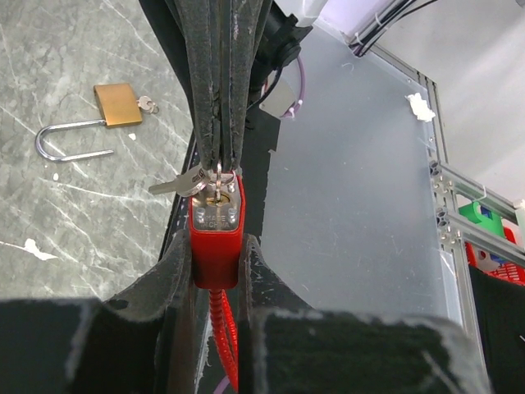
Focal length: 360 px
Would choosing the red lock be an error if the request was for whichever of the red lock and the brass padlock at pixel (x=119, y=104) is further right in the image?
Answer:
no
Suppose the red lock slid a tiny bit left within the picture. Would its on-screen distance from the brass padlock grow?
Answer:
no
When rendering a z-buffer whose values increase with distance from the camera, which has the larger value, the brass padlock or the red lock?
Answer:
the brass padlock
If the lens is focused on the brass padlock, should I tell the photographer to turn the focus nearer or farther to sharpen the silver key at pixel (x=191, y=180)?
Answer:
nearer
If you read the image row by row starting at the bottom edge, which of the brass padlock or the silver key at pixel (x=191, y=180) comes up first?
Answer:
the silver key
